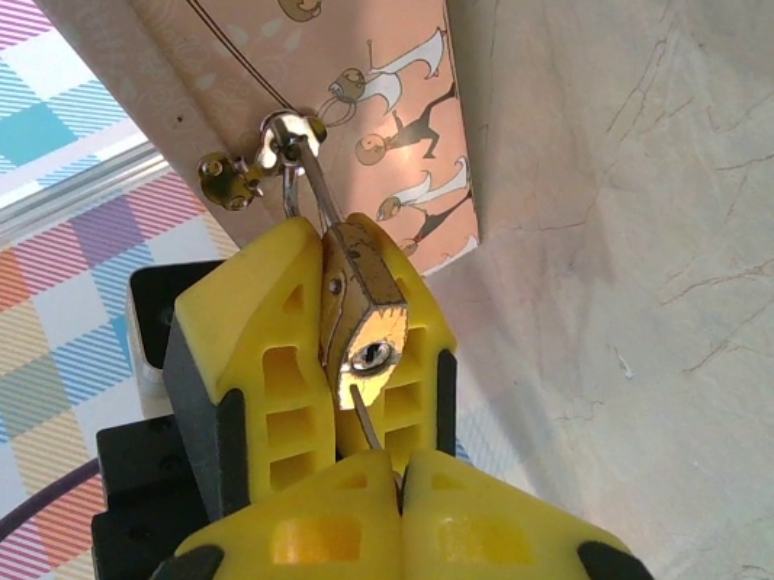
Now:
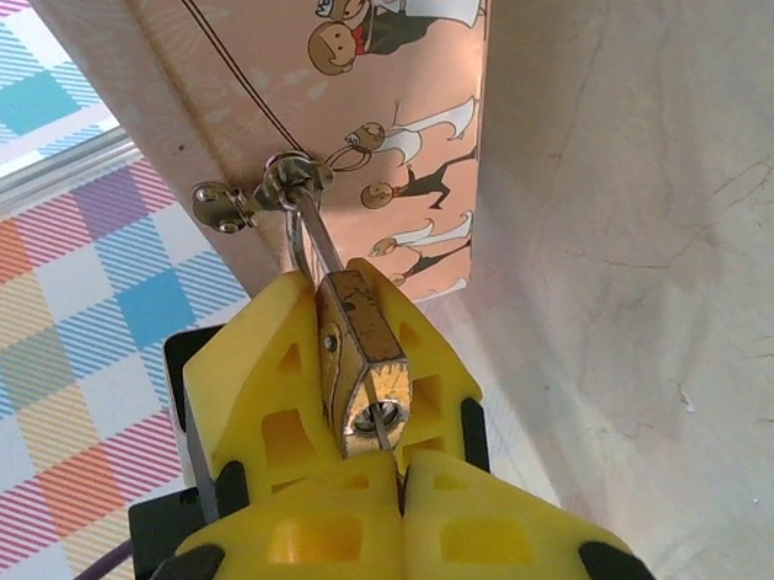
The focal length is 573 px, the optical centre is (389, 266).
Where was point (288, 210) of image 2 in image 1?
moved
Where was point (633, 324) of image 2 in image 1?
[570, 292]
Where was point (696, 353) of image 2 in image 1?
[623, 311]
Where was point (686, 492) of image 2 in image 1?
[641, 469]
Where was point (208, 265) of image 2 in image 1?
hidden
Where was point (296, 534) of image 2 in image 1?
on the gripper
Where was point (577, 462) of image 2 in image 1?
[552, 460]
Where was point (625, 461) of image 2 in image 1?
[588, 448]
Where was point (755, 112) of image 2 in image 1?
[623, 37]
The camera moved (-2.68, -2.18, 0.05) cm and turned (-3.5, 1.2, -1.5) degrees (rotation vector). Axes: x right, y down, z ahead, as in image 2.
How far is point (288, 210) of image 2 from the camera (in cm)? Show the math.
Match in image 1: it moved, so can't triangulate
Depth by eye ≈ 14.4 cm
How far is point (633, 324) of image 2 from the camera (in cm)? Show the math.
Match in image 1: (570, 292)
Lens distortion: small
With the camera's turn undone = (570, 292) rotated by (3.5, -1.2, 1.5) degrees = (556, 261)
Shift in x = 556 - 633 = -77 px
Pixels from centre = 556 - 389 = 167 px
Depth = (focal length * move right - pixels from centre * move ahead) / shift = (573 * (-2.68) - 167 * 0.05) / (-77) = (-1535.64 - 8.35) / (-77) = -1543.99 / (-77) = 20.1 cm
